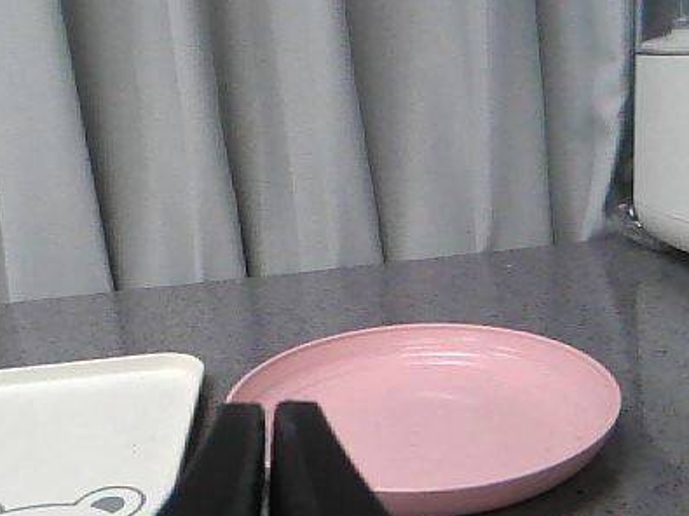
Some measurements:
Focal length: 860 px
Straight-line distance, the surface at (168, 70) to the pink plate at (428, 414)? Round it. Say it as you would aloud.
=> forty-four centimetres
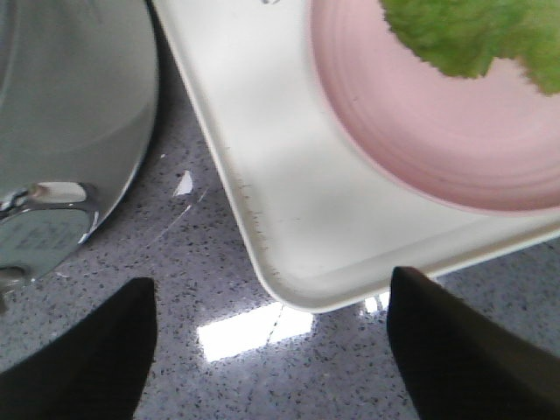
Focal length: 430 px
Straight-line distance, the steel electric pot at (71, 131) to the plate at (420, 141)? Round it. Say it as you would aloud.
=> eighteen centimetres
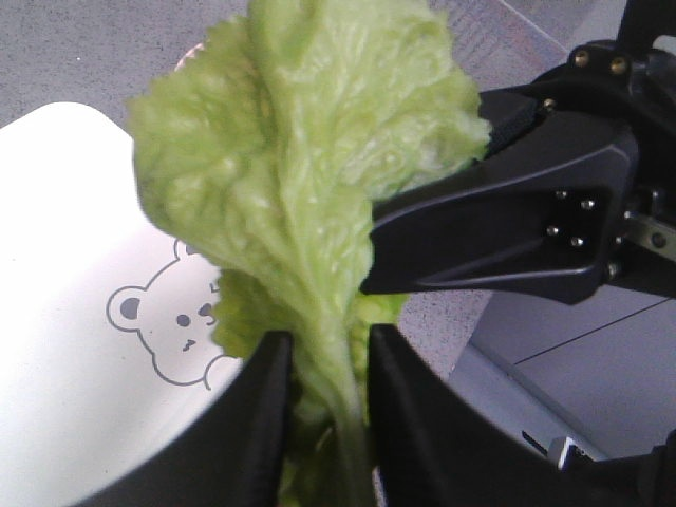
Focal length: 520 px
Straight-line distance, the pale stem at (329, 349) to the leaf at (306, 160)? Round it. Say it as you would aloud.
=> four centimetres
